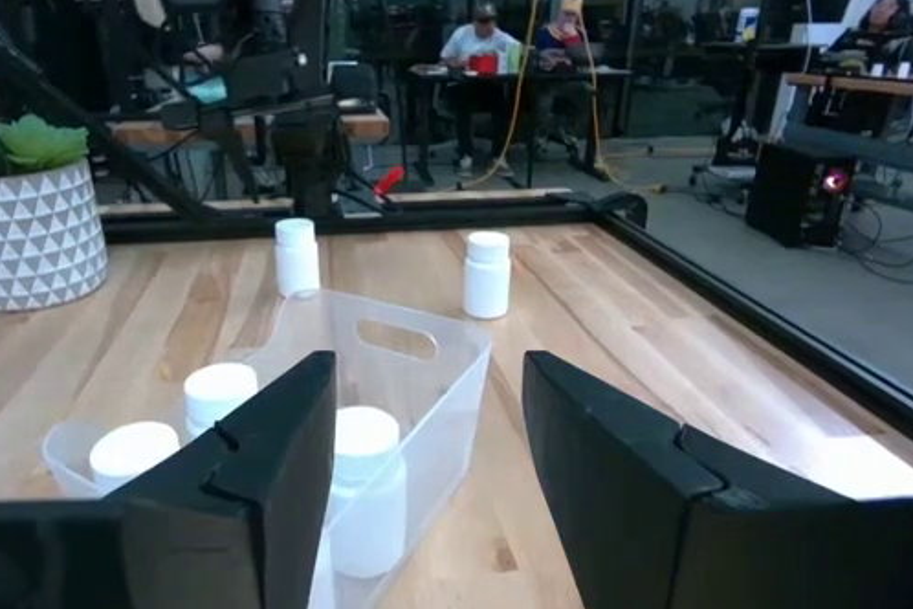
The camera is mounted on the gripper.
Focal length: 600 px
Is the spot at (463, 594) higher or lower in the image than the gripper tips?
The spot at (463, 594) is lower in the image.

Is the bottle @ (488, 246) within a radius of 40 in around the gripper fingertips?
Yes

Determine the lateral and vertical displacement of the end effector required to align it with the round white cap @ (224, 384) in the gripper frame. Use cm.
To line the gripper up with the round white cap @ (224, 384) in its own frame, it should move 9.1 cm left and 9.4 cm down.

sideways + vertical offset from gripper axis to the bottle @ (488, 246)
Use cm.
The sideways and vertical offset from the gripper's axis to the bottle @ (488, 246) is 7.6 cm right and 9.2 cm down.

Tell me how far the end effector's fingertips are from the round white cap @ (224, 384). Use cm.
About 21.0 cm from the round white cap @ (224, 384).

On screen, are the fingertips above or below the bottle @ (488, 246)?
The fingertips appear below the bottle @ (488, 246) in the image.

